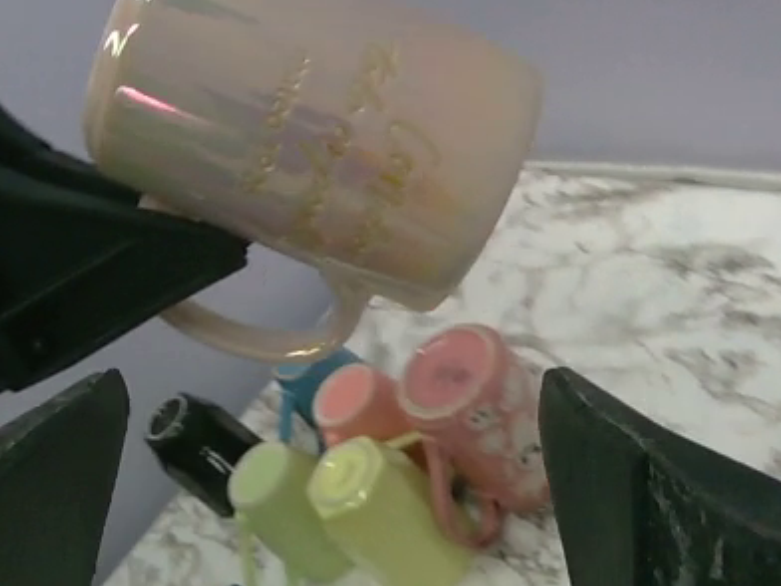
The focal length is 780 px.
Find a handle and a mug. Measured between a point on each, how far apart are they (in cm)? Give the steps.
Handle: pixel (250, 569), depth ≈ 66.1 cm
Mug: pixel (285, 108), depth ≈ 20.4 cm
Difference in the image plane ≈ 29.7 cm
Depth difference = 66.1 − 20.4 = 45.7 cm
Total distance = √(difference in the image plane² + depth difference²) = √(29.7² + 45.7²) = 54.5 cm
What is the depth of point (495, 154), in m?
0.212
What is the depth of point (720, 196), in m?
0.652
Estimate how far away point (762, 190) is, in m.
0.629
